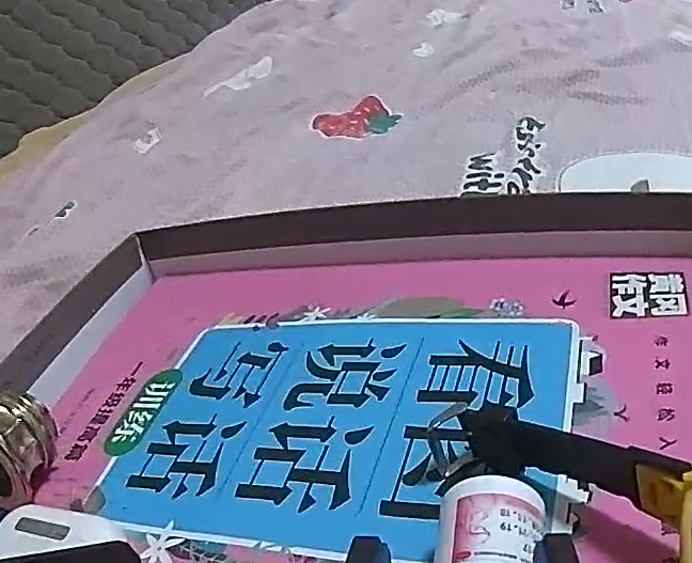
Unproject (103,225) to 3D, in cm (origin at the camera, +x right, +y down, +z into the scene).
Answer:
(-17.5, -4.4, 45.0)

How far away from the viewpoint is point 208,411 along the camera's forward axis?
0.812 ft

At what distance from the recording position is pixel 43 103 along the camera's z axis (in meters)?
0.848

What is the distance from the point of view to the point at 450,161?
0.413m

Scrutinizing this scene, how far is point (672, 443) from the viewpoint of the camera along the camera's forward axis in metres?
0.174

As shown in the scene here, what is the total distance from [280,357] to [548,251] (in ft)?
0.407

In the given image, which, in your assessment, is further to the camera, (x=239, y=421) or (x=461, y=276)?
(x=461, y=276)

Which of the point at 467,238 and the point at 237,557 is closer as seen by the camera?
the point at 237,557

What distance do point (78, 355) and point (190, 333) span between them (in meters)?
0.062

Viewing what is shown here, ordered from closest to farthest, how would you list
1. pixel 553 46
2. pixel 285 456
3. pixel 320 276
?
pixel 285 456
pixel 320 276
pixel 553 46

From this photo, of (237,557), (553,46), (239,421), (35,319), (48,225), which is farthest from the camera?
(553,46)

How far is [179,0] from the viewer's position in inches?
43.52

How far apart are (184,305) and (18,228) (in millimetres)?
279

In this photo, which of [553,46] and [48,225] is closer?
[48,225]

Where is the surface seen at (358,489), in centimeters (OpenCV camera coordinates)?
(0.3, 6.3, 19.3)

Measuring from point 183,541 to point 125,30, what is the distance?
996 mm

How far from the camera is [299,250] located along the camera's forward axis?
1.072 ft

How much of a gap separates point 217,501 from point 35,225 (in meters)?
0.398

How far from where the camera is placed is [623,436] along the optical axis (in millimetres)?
183

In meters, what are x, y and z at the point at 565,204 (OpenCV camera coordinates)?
(0.093, -0.035, 0.271)

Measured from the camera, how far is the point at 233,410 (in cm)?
24.4

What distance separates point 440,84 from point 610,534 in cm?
44.7

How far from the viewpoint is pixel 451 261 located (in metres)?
0.297
